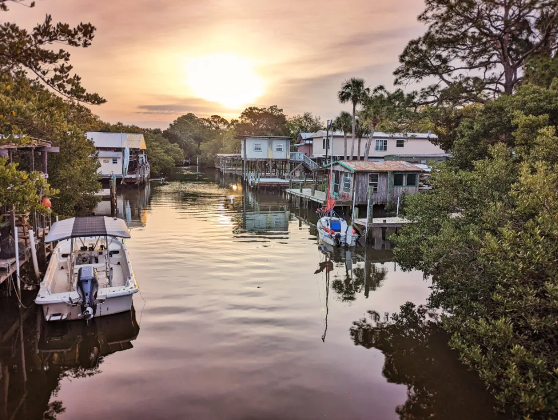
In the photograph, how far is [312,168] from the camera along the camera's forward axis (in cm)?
4528

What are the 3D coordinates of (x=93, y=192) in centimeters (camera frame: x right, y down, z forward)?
(-1267, -121, 2695)

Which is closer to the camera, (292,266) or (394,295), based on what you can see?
(394,295)

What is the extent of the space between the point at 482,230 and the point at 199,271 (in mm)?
11305

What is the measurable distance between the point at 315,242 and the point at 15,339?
618 inches

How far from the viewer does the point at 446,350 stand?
10.8 meters

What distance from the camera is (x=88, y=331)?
11.3 metres

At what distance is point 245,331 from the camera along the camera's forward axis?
1150 cm

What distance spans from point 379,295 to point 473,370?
5.76 meters

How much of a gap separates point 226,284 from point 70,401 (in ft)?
24.8

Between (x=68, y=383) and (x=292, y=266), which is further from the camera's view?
(x=292, y=266)

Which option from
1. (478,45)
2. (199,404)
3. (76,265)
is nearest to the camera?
(199,404)

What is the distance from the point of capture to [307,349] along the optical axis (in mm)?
10609

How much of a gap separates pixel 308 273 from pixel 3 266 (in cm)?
1104

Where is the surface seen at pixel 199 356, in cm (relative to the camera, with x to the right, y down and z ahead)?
(-201, 373, 1003)

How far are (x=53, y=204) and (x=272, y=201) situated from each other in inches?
884

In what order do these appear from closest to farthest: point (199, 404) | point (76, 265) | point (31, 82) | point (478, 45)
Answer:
point (199, 404), point (31, 82), point (76, 265), point (478, 45)

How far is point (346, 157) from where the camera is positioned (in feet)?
155

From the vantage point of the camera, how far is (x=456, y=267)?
9.31 m

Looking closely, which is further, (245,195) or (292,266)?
(245,195)

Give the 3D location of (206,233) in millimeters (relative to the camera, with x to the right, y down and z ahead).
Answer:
(-4451, 1461, 24339)

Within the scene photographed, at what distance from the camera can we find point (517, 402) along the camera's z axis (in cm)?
678

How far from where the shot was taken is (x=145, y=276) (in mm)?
16213
